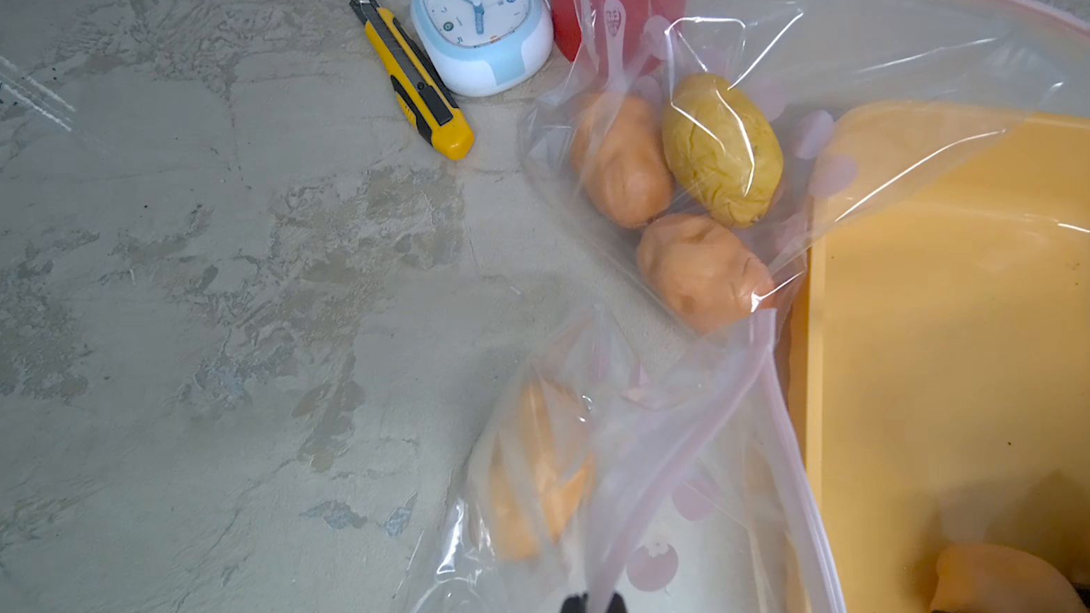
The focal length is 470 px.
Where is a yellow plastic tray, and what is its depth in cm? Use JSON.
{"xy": [1036, 326], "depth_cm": 32.4}
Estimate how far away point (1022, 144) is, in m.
0.290
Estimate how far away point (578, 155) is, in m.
0.312
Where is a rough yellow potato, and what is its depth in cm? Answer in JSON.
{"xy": [723, 151], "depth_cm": 26.2}
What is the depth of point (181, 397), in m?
0.317
